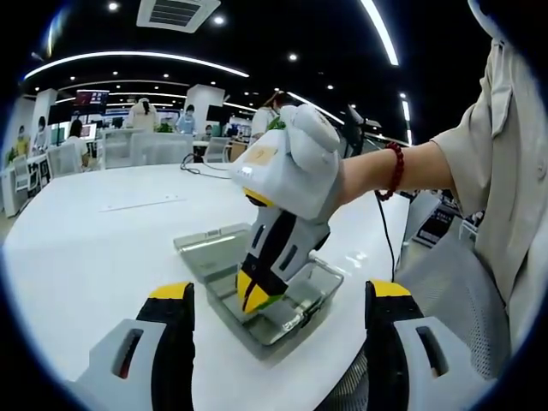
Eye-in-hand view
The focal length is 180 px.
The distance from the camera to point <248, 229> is 0.369 m.
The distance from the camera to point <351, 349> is 0.161 m.
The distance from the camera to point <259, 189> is 0.115 m.
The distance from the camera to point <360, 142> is 2.096 m.
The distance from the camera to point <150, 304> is 0.066 m.
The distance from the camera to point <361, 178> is 0.160 m.
